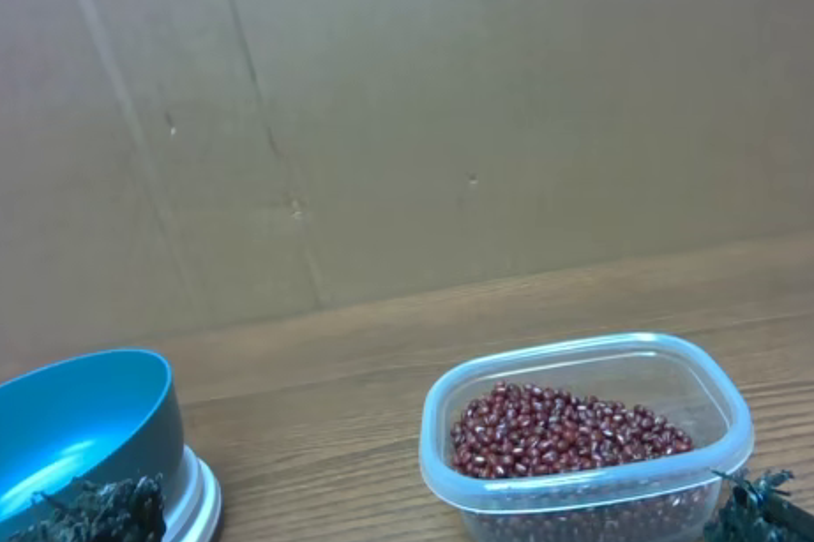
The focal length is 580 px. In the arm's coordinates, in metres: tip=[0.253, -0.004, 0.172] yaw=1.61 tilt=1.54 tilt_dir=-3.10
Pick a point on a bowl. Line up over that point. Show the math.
Bowl: at (29, 454)
Spot straight below the gripper: below the image
Offset right in the image ≈ -0.306 m
Offset up in the image ≈ 0.222 m
Image right, in the arm's axes = (cos(yaw), sin(yaw)) = (cos(1.61), sin(1.61)) = (-0.039, 0.999)
Image up, in the arm's axes = (-sin(yaw), cos(yaw)) = (-0.999, -0.039)
Move = offset right · image right + offset up · image up = -0.306 · (-0.039, 0.999) + 0.222 · (-0.999, -0.039) = (-0.210, -0.314) m
Target = tip + move = (0.253, -0.004) + (-0.210, -0.314) = (0.043, -0.318) m
Distance to move = √((-0.210)² + (-0.314)²) = 0.378 m
Lined up already (within 0.02 m)? 0.378 ≥ 0.02, so no
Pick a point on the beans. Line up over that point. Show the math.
Beans: at (565, 426)
Spot straight below the gripper: below the image
Offset right in the image ≈ 0.041 m
Offset up in the image ≈ 0.175 m
Image right, in the arm's axes = (cos(yaw), sin(yaw)) = (cos(1.61), sin(1.61)) = (-0.039, 0.999)
Image up, in the arm's axes = (-sin(yaw), cos(yaw)) = (-0.999, -0.039)
Move = offset right · image right + offset up · image up = 0.041 · (-0.039, 0.999) + 0.175 · (-0.999, -0.039) = (-0.176, 0.034) m
Target = tip + move = (0.253, -0.004) + (-0.176, 0.034) = (0.077, 0.030) m
Distance to move = √((-0.176)² + 0.034²) = 0.179 m
Lined up already (within 0.02 m)? 0.179 ≥ 0.02, so no
